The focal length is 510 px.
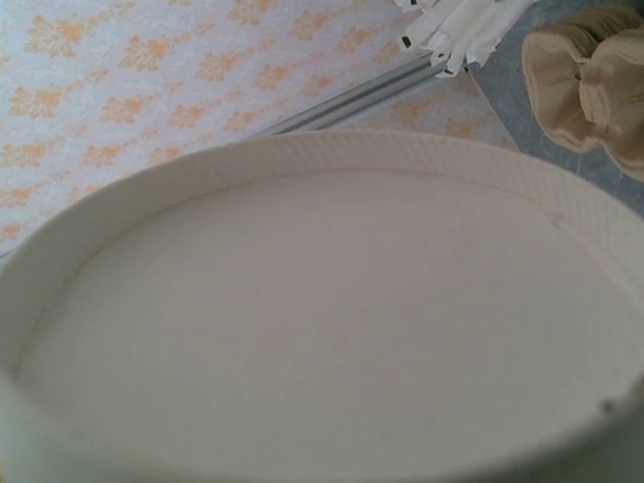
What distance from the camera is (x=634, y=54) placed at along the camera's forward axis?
1.033 ft

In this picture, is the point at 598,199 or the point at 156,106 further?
the point at 156,106

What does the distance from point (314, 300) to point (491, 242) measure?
0.129 feet

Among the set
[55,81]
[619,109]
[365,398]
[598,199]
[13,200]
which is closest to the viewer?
[365,398]

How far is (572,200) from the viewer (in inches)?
4.19

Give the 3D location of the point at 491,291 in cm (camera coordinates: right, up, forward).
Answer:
(3.2, -0.9, 9.6)

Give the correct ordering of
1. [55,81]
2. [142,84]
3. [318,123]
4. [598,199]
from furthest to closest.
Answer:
1. [318,123]
2. [142,84]
3. [55,81]
4. [598,199]

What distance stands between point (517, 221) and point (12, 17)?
1.579 ft

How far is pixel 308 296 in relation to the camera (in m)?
0.10

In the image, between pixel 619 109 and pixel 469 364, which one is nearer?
pixel 469 364

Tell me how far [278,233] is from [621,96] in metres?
0.35

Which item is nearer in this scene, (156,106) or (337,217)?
(337,217)

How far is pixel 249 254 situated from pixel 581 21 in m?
0.40

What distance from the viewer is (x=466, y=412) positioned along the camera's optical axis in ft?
0.25

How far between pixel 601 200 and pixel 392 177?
50 millimetres

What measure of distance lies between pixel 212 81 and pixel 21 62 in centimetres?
21.8

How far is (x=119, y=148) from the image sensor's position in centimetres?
68.6

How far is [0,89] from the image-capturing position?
1.643ft

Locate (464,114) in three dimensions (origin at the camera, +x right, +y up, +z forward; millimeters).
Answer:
(236, 211, 837)

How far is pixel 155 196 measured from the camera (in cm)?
12.3

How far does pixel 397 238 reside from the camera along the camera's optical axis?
11.1 centimetres

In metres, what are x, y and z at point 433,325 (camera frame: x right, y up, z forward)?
(0.020, -0.015, 0.091)

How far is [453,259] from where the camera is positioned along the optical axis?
10.3cm
